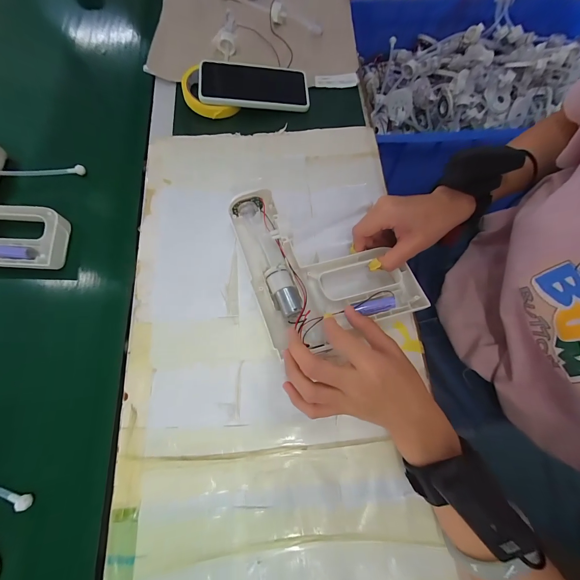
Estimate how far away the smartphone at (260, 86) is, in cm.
45.4
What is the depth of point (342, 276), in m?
0.325
